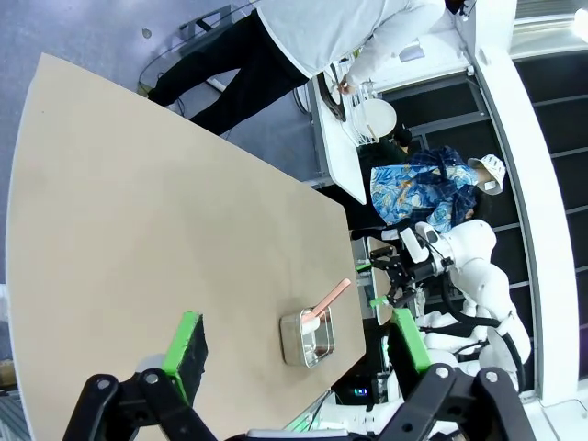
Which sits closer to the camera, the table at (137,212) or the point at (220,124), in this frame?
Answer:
the table at (137,212)
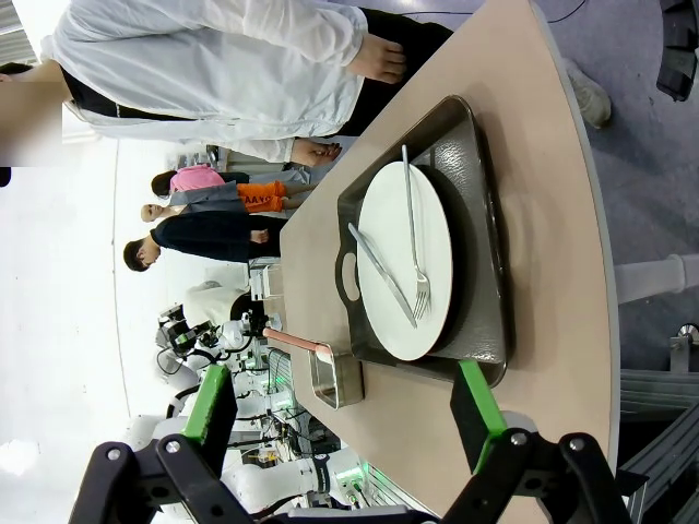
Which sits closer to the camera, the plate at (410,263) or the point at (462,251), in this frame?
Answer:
the point at (462,251)
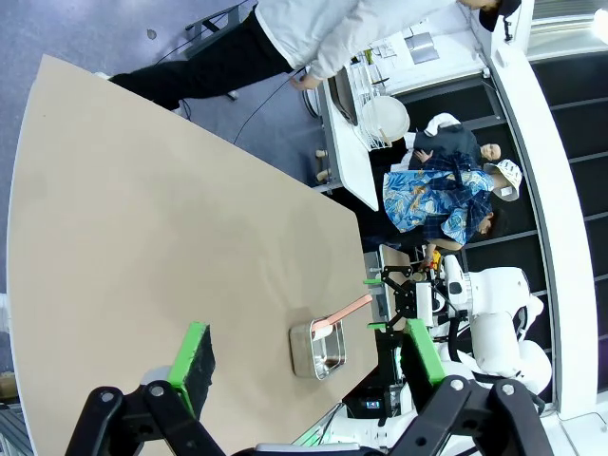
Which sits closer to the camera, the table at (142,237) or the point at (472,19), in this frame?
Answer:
the table at (142,237)
